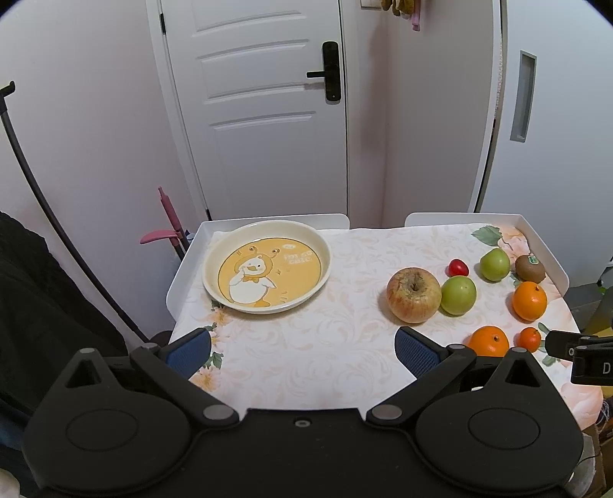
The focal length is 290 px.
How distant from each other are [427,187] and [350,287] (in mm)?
557

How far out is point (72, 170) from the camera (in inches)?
22.90

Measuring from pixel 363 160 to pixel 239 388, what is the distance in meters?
1.22

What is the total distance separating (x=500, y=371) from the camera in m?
0.07

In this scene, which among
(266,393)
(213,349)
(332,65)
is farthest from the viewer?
(332,65)

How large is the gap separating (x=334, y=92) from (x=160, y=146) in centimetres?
79.4

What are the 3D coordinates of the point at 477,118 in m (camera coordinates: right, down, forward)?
(0.351, -0.295, 0.440)

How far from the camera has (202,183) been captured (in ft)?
4.50

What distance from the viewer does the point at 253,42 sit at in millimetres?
907

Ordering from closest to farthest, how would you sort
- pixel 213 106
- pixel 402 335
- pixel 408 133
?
pixel 402 335 < pixel 408 133 < pixel 213 106

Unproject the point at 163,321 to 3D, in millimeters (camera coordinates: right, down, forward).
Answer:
(-590, 242, 1092)

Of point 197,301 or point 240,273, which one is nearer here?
point 197,301

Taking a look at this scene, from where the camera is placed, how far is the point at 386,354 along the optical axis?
1.067ft

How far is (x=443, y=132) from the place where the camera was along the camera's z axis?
60.9 centimetres

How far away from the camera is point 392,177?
3.938ft

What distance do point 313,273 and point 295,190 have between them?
1.05 m

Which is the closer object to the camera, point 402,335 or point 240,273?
point 402,335

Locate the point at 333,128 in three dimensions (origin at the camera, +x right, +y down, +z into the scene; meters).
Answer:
(0.139, -0.613, 1.178)

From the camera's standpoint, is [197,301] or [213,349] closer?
[213,349]

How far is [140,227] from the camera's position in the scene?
3.146ft

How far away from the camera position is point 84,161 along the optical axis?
0.62 meters

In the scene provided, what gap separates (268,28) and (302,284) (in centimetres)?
110.5

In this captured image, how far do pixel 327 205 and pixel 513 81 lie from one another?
1.15 m
